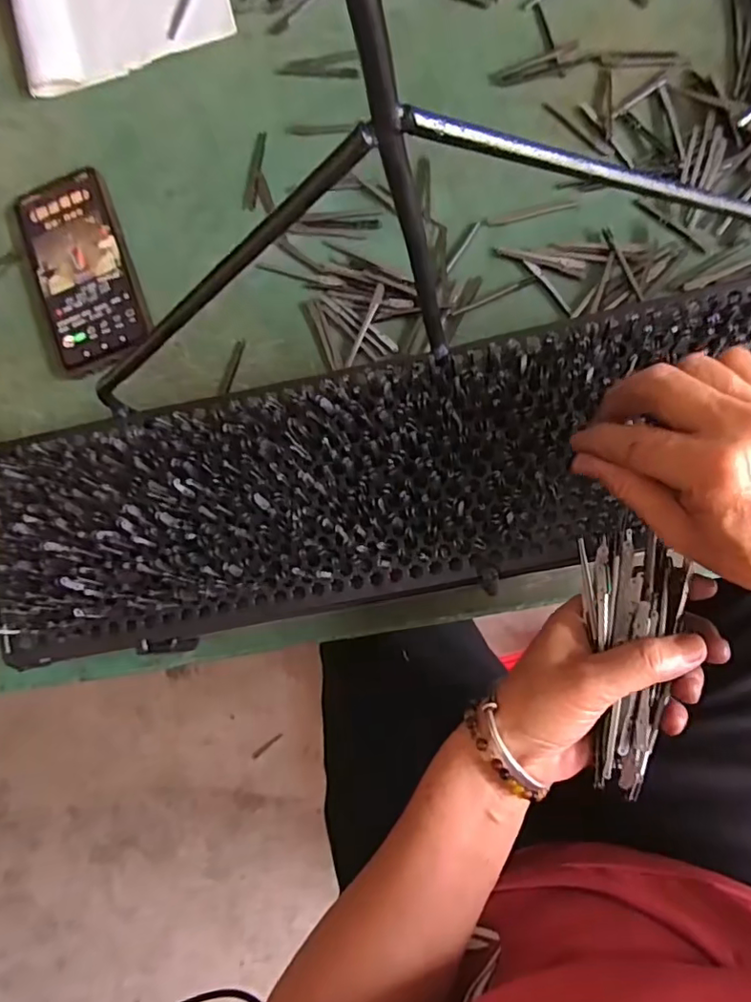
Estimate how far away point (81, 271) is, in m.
0.441
